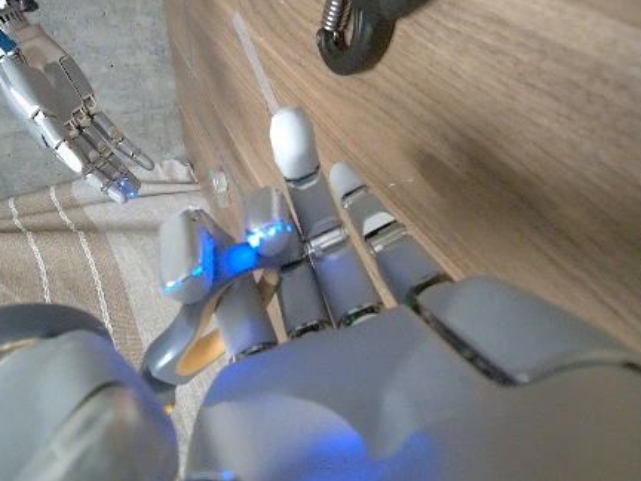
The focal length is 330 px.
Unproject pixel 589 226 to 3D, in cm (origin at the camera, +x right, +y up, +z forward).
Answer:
(10.9, 0.5, 15.9)

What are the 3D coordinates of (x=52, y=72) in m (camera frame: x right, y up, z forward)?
(-0.314, 0.183, 0.342)

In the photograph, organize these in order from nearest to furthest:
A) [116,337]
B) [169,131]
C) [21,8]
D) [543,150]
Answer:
1. [543,150]
2. [21,8]
3. [116,337]
4. [169,131]

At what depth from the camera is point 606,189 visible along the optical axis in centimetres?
15.1

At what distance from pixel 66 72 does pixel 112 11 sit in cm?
50.2

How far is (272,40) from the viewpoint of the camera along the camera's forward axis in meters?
0.348

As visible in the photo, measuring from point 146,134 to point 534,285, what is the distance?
1.037 metres

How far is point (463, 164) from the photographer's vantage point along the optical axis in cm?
19.9

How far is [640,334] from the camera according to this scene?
0.155 metres

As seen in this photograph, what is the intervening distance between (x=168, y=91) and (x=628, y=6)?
0.991m

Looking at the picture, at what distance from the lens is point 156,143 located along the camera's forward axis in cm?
97.0

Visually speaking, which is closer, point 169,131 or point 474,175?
point 474,175

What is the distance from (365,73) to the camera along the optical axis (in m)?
0.245

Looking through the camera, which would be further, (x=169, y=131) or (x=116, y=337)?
(x=169, y=131)

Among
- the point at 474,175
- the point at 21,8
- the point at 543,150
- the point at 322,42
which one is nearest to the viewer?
the point at 543,150

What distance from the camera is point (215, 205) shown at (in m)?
0.821

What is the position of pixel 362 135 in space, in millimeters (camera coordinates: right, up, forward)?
(30, 74, 264)

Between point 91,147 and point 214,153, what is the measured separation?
1.090 ft

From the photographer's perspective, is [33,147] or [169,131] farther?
[169,131]

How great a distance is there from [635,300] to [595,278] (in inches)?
0.54

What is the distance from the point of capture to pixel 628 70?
0.138 metres

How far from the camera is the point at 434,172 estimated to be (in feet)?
0.717

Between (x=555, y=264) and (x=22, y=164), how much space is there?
1127 millimetres
